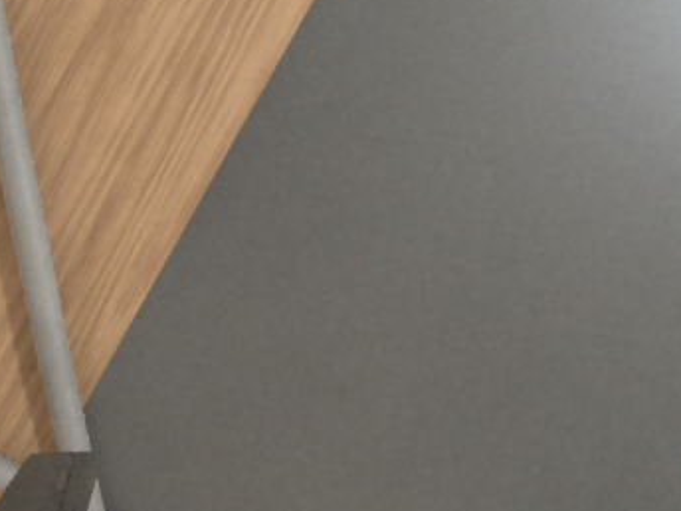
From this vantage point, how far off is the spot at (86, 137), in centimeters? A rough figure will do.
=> The spot at (86, 137) sits about 22 cm away.
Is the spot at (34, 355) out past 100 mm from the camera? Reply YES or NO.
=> YES
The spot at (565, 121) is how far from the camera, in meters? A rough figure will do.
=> 0.24 m.
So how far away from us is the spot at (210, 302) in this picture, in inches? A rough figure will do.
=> About 9 in from the camera.
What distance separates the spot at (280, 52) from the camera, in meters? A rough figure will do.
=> The camera is 0.22 m from the spot at (280, 52).
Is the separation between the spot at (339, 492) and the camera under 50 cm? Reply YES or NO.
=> YES
